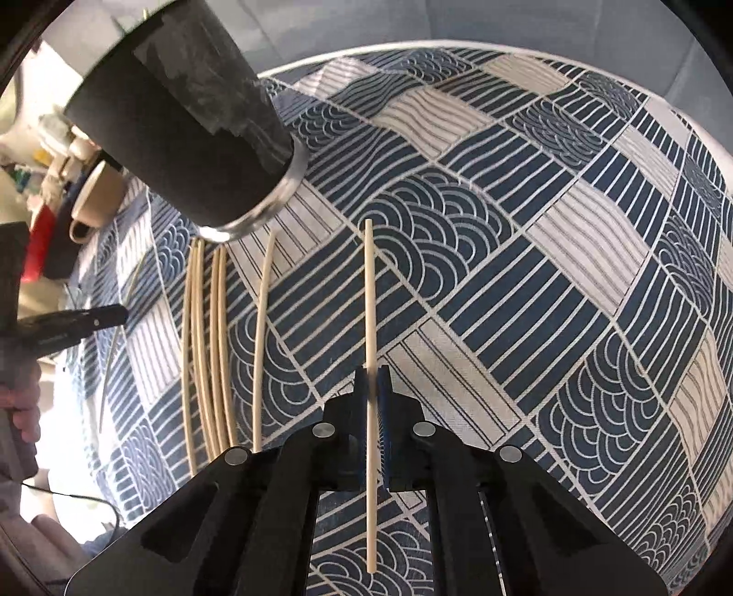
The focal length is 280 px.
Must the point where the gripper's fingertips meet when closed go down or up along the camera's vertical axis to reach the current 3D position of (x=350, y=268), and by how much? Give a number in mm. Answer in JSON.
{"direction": "up", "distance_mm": 56}

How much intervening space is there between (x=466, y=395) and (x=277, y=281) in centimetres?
12.4

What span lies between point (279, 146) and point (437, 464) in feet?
0.631

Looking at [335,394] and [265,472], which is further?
[335,394]

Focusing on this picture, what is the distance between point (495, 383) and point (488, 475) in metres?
0.065

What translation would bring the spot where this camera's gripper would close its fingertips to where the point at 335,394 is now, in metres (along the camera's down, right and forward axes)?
(0.009, -0.017, 0.009)

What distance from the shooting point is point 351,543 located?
0.363 feet

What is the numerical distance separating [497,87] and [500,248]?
0.176m

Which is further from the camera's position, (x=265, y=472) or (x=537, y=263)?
(x=537, y=263)

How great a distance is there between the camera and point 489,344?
0.127 m

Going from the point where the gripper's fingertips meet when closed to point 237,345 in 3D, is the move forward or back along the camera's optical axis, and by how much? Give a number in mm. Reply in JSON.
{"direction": "forward", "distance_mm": 31}

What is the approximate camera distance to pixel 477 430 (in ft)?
0.381

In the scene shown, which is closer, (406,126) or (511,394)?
(511,394)

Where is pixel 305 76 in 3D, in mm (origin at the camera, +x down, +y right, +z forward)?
(-268, -71, 246)

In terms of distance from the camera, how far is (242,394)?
0.494 feet

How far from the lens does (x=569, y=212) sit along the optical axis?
13.4 cm

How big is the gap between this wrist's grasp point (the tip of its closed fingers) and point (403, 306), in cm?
4.2

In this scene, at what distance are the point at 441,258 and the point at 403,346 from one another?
0.168ft

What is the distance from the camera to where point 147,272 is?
211 mm

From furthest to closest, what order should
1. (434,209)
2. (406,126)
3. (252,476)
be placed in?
(406,126)
(434,209)
(252,476)

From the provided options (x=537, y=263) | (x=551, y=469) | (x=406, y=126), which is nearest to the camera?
(x=551, y=469)

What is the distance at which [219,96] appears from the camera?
0.102 metres

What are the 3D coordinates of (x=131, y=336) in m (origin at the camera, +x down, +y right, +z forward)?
(0.029, -0.219, 0.194)

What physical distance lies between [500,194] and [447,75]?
0.158 m

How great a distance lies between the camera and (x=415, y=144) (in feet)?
0.567

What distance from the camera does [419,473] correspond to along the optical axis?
0.214 ft

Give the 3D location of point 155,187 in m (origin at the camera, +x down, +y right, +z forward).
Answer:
(-0.076, -0.136, 0.133)
